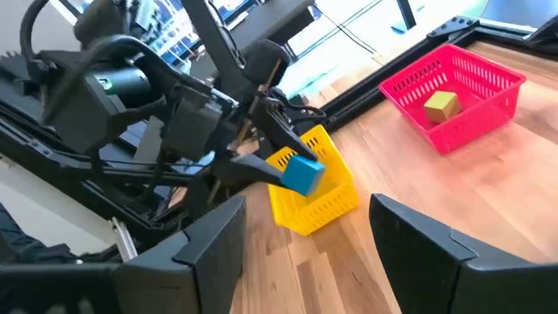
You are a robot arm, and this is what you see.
If the blue block at (302,174) were shoved sideways into the cube at (442,105), which side of the blue block at (302,174) would take the hit, right or left, as the camera sees it?
right
Suppose the gripper grabbed at its current spot and missed the cube at (442,105); from the camera's view, was the cube at (442,105) to the right or left of the miss?
right
